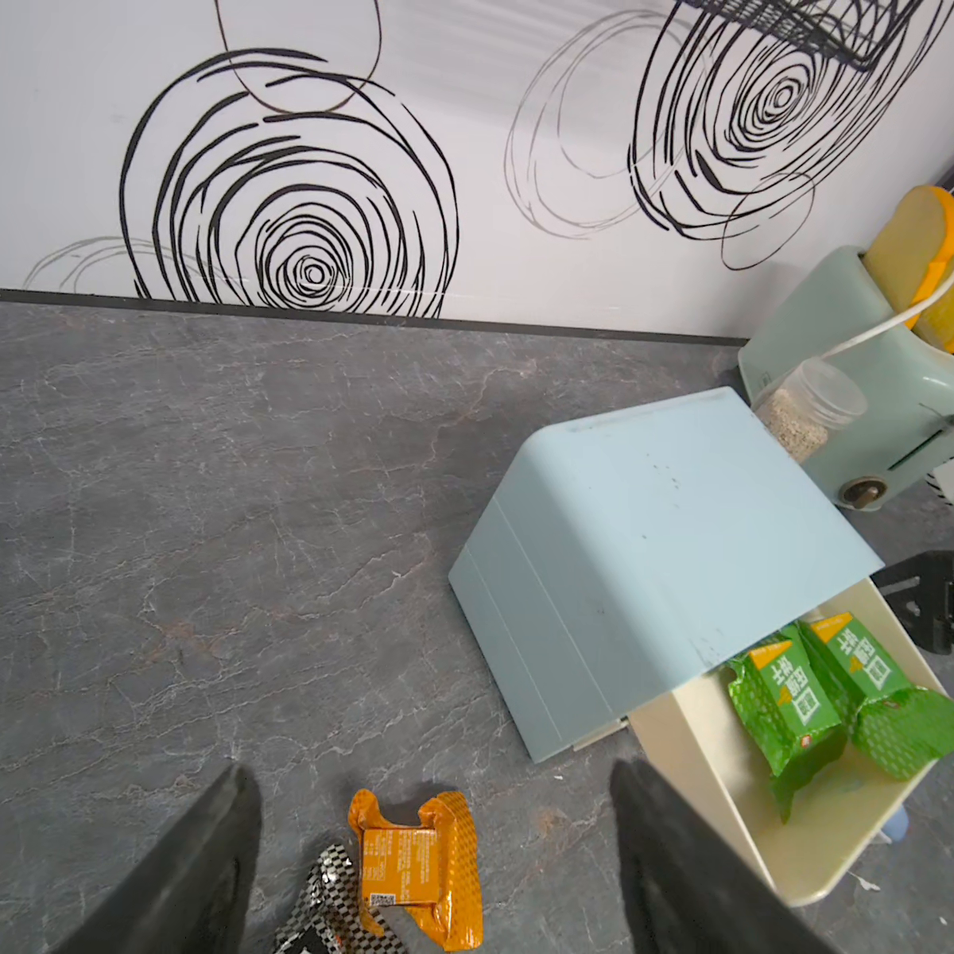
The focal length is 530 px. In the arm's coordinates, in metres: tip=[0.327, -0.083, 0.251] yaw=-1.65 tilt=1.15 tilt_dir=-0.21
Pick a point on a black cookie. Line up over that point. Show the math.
Black cookie: pixel (319, 900)
Going straight down, the gripper lands at: (310, 879)
Offset right in the picture ≈ 0.005 m
Offset up in the picture ≈ -0.008 m
Picture right, in the arm's axes = (cos(yaw), sin(yaw)) = (cos(-1.65), sin(-1.65)) = (-0.079, -0.997)
Picture up, in the arm's axes = (-sin(yaw), cos(yaw)) = (0.997, -0.079)
Move = offset right × picture right + offset up × picture up = 0.005 × (-0.079, -0.997) + (-0.008) × (0.997, -0.079) = (-0.008, -0.004) m
Target = tip + move = (0.327, -0.083) + (-0.008, -0.004) = (0.319, -0.087) m
Length of the move = √((-0.008)² + (-0.004)²) = 0.009 m
Lined up to begin with (within 0.02 m)? 0.009 < 0.02, so yes
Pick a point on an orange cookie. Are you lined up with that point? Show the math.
Orange cookie: pixel (418, 868)
Going straight down, the gripper lands at: (310, 879)
Offset right in the picture ≈ 0.055 m
Offset up in the picture ≈ 0.005 m
Picture right, in the arm's axes = (cos(yaw), sin(yaw)) = (cos(-1.65), sin(-1.65)) = (-0.079, -0.997)
Picture up, in the arm's axes = (-sin(yaw), cos(yaw)) = (0.997, -0.079)
Move = offset right × picture right + offset up × picture up = 0.055 × (-0.079, -0.997) + 0.005 × (0.997, -0.079) = (0.001, -0.055) m
Target = tip + move = (0.327, -0.083) + (0.001, -0.055) = (0.328, -0.138) m
Length of the move = √(0.001² + (-0.055)²) = 0.055 m
Lined up (within 0.02 m)? 0.055 ≥ 0.02, so no
